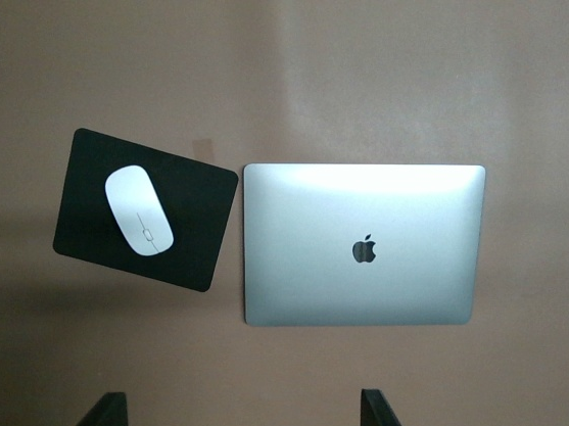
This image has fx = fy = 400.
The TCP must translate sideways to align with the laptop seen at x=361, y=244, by 12.5 centimeters right.
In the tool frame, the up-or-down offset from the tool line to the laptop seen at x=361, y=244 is 3.8 centimeters up.
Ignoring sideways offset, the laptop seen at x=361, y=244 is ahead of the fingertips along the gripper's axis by 34.7 centimeters.
